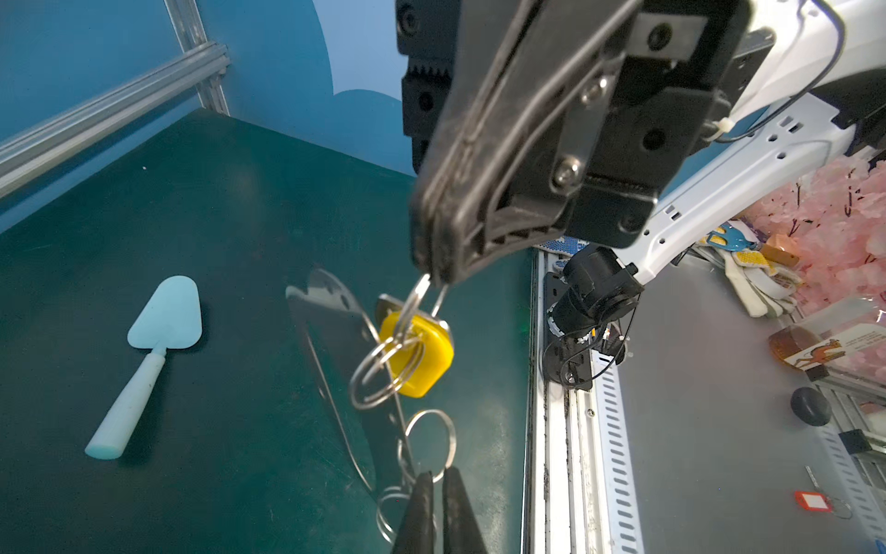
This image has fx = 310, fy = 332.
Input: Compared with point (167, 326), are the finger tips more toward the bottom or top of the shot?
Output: Bottom.
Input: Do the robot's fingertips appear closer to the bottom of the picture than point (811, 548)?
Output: No.
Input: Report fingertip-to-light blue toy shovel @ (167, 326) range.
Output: 417 mm.
